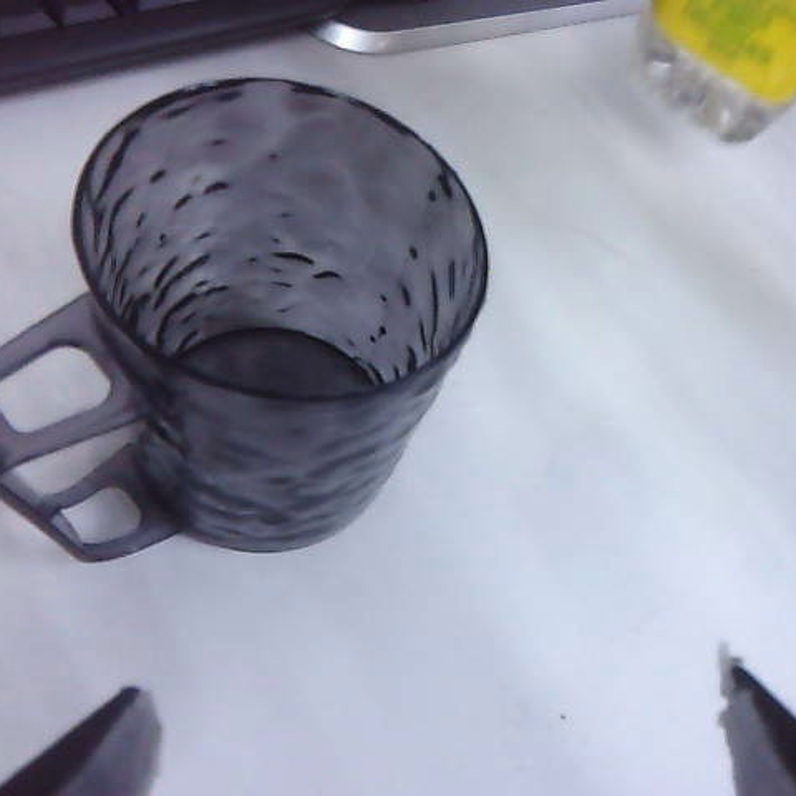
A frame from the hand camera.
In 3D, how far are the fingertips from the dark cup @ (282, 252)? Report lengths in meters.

0.152 metres

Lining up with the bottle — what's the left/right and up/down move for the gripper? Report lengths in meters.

0.077 metres to the right; 0.057 metres up

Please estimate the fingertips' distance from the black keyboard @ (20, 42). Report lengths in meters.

0.247 metres

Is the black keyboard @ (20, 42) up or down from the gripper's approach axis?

up

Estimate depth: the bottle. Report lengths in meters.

0.235 metres

